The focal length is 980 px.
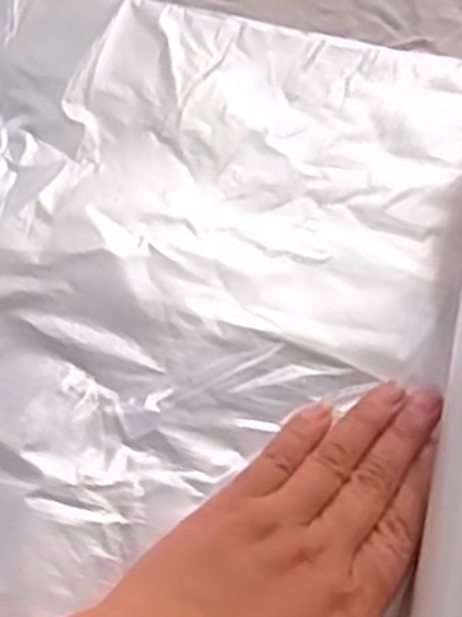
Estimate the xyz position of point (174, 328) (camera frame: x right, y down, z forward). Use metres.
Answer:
(-0.021, 0.008, 0.371)

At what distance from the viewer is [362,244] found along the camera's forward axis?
0.395 meters

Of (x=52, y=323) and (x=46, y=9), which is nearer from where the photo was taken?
(x=52, y=323)

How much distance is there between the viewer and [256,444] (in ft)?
1.194

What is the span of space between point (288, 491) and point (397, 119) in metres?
0.166

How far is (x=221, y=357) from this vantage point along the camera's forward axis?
1.216ft

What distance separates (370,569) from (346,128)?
0.586ft

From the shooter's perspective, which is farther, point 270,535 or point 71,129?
point 71,129

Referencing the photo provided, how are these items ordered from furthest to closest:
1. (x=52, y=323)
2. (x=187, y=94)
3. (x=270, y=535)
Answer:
(x=187, y=94)
(x=52, y=323)
(x=270, y=535)

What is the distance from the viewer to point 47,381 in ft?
1.173

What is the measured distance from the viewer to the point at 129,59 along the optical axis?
405mm

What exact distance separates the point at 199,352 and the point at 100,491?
0.064 m

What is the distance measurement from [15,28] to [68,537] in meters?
0.210

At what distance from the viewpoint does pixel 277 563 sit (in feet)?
1.069

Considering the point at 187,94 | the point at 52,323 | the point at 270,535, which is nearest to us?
the point at 270,535

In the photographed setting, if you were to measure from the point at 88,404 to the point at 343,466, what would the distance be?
3.70 inches

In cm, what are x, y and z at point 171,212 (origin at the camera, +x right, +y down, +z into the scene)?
(-2.4, -3.8, 38.7)

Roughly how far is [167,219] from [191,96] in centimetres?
5.6

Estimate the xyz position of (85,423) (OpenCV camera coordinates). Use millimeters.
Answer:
(-53, 42, 351)

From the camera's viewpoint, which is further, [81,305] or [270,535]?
[81,305]

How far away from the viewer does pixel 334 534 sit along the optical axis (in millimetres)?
337

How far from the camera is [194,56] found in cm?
41.0

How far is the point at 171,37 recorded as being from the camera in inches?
16.19
